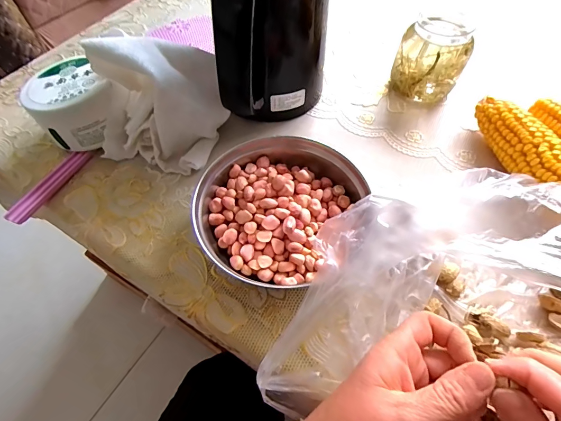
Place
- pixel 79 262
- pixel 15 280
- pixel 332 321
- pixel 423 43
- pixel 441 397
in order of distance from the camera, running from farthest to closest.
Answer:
pixel 79 262, pixel 15 280, pixel 423 43, pixel 332 321, pixel 441 397

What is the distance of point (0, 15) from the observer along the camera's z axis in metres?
0.796

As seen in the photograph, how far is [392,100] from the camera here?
413 mm

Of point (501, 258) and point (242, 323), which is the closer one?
point (501, 258)

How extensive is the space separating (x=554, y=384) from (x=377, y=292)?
0.368 ft

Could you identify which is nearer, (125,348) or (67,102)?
(67,102)

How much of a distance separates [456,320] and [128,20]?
0.570 m

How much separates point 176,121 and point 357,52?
283mm

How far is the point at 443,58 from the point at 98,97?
0.361 meters

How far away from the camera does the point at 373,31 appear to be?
19.56 inches

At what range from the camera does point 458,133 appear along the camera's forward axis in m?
0.386

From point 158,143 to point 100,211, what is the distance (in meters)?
0.085

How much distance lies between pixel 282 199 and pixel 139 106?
18.0cm

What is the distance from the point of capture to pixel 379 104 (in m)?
0.408

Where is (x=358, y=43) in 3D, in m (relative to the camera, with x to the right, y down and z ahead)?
(0.108, -0.234, 0.478)

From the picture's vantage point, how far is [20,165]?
34.7 centimetres

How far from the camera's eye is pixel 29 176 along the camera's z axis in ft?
1.118

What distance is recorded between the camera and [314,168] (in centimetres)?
33.8

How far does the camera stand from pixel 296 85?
373 millimetres

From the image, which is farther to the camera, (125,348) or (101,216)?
(125,348)

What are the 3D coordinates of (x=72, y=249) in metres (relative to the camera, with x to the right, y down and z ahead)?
(-0.627, 0.118, 0.995)

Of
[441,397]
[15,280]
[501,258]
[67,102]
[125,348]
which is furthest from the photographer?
[15,280]

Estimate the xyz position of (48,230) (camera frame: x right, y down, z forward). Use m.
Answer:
(-0.646, 0.055, 0.920)
